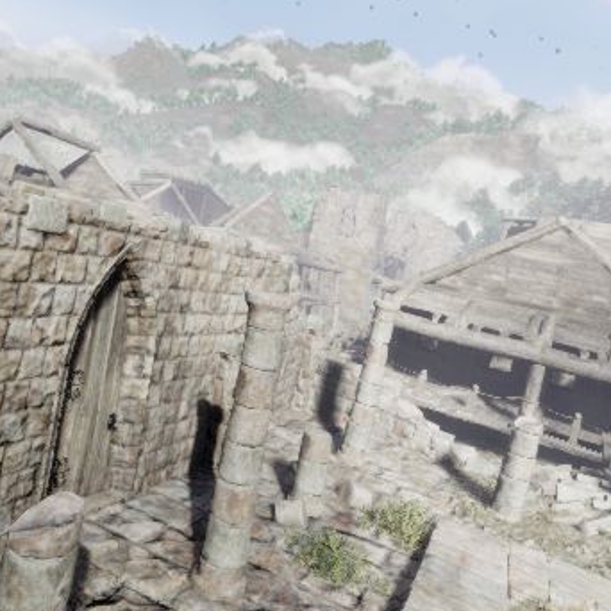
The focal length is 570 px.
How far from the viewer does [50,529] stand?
4.36m

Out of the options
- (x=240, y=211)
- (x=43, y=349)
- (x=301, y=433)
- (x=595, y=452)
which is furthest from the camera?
(x=240, y=211)

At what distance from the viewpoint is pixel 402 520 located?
474 inches

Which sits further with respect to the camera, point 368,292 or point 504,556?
point 368,292

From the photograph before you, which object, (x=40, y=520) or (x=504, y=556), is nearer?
(x=40, y=520)

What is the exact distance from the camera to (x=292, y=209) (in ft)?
209

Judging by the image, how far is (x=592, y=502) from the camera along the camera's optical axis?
13706mm

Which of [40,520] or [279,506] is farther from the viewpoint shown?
[279,506]

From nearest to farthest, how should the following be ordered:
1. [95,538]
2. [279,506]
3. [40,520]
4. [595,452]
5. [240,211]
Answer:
1. [40,520]
2. [95,538]
3. [279,506]
4. [595,452]
5. [240,211]

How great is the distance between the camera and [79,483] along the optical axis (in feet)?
29.4

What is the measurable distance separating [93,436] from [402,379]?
13.0 m

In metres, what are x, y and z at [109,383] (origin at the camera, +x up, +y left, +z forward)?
(-1.23, 3.19, 9.08)

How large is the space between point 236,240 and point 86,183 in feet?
65.9

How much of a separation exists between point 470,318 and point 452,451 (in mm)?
4320

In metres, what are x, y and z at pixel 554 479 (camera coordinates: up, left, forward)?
(-4.05, -5.81, 14.86)

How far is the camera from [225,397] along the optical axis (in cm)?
1195

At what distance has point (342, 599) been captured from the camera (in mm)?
8485

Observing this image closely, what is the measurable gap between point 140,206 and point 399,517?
19.5 m

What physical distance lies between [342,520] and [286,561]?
92.8 inches

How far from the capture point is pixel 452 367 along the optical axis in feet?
67.3

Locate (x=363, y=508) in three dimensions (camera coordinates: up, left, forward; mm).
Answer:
(-3903, -1053, 11811)

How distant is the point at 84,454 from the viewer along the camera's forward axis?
8.91 meters

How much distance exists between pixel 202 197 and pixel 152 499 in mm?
51451
